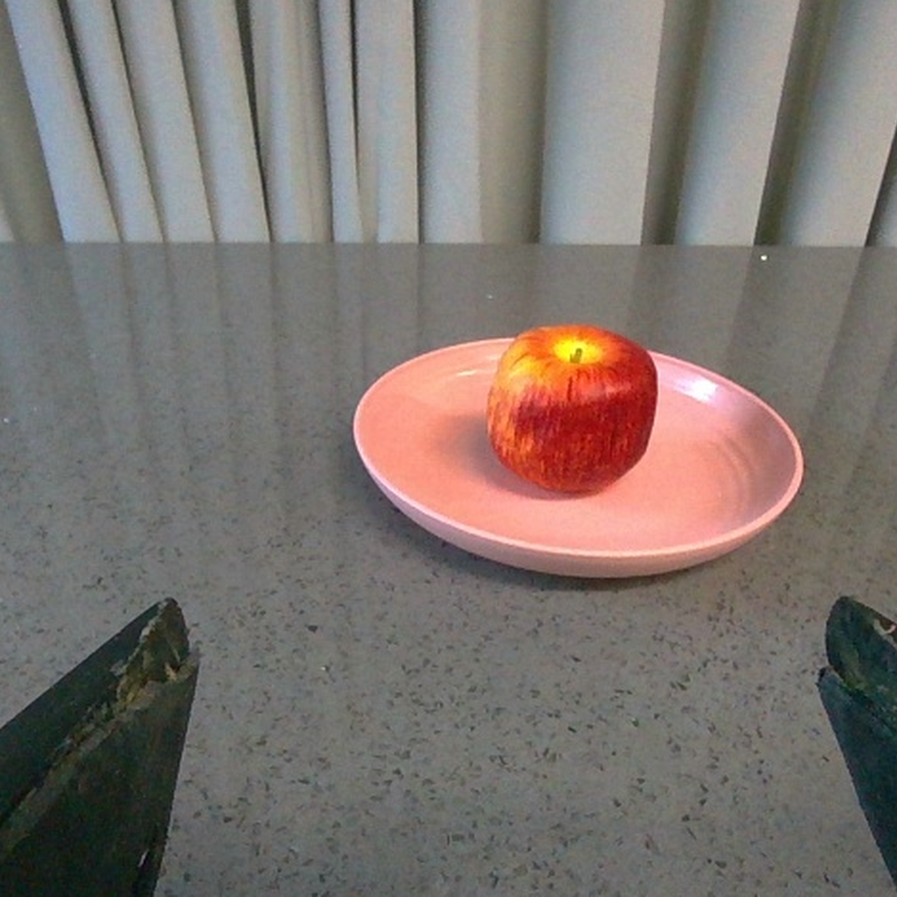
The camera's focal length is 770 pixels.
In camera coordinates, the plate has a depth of 34 cm.
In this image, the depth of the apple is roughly 29 cm.
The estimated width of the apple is 7 cm.
